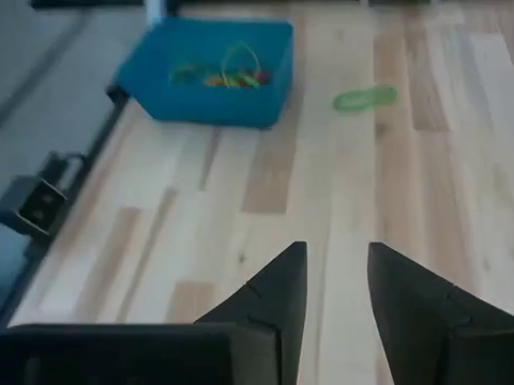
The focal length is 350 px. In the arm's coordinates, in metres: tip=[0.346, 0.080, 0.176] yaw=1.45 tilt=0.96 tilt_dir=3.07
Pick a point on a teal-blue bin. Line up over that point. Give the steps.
Teal-blue bin: at (186, 41)
Going straight down, the gripper lands at: (337, 358)
Gap right in the picture ~ -0.180 m
Gap up in the picture ~ 0.381 m
Picture right, in the arm's axes = (cos(yaw), sin(yaw)) = (cos(1.45), sin(1.45)) = (0.121, 0.993)
Picture up, in the arm's axes = (-sin(yaw), cos(yaw)) = (-0.993, 0.121)
Move = gap right * picture right + gap up * picture up = -0.180 * (0.121, 0.993) + 0.381 * (-0.993, 0.121) = (-0.400, -0.133) m
Goal = tip + move = (0.346, 0.080) + (-0.400, -0.133) = (-0.054, -0.053) m
Length of the move = sqrt((-0.400)**2 + (-0.133)**2) = 0.422 m
Lined up already (within 0.02 m)? 0.422 >= 0.02, so no
